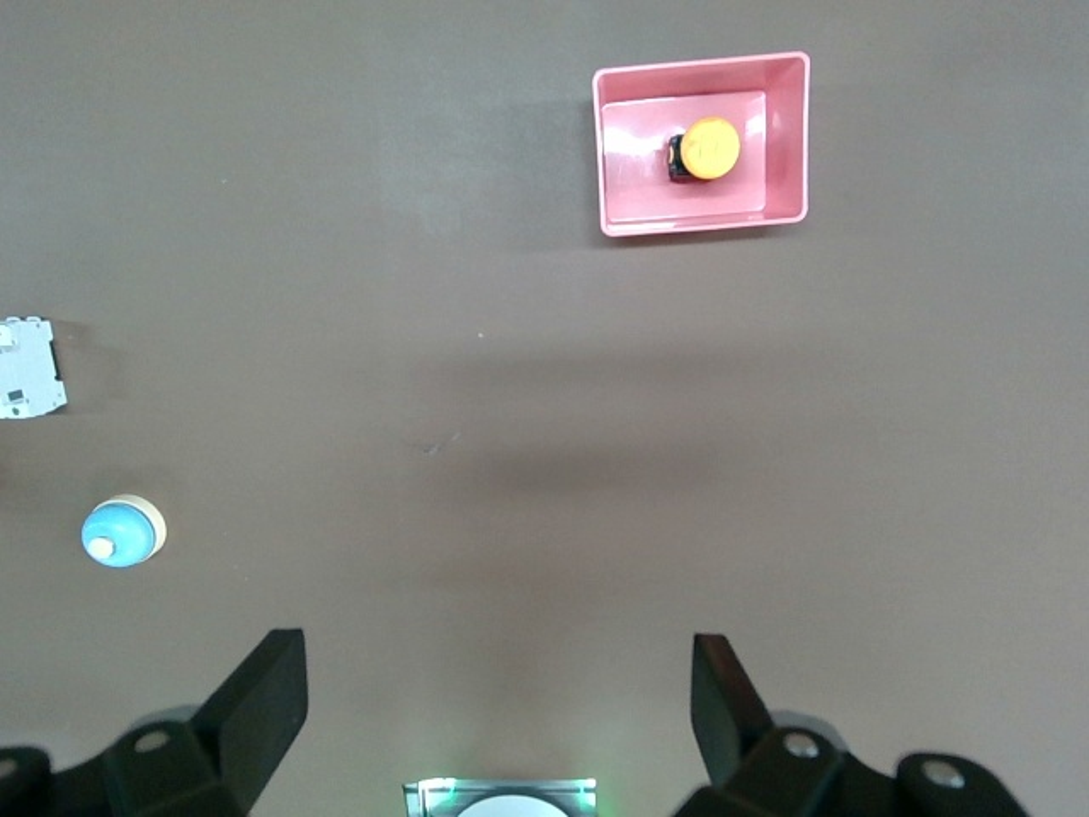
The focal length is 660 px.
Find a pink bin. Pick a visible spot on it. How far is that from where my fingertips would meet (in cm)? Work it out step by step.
Where the fingertips would meet: pixel (505, 651), depth ≈ 16.4 cm
Pink bin: pixel (644, 102), depth ≈ 50.5 cm
Ahead = object depth - fingertip depth = 50.5 - 16.4 = 34.1 cm
Right of the fingertips ≈ 8.4 cm
Down from the fingertips ≈ -29.7 cm
Total distance = √(ahead² + right² + down²) = √(34.1² + 8.4² + (-29.7)²) = 46.0 cm
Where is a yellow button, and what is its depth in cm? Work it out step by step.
Pixel: (712, 143)
Edge pixels: (710, 118), (710, 179)
Apparent size = 179 - 118 = 61 px
Real size ≈ 3.9 cm
Depth = focal length · real size / apparent size = 660 · 3.9 / 61 = 42.2 cm
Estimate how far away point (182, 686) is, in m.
0.642
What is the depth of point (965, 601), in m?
0.607
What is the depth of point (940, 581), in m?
0.602
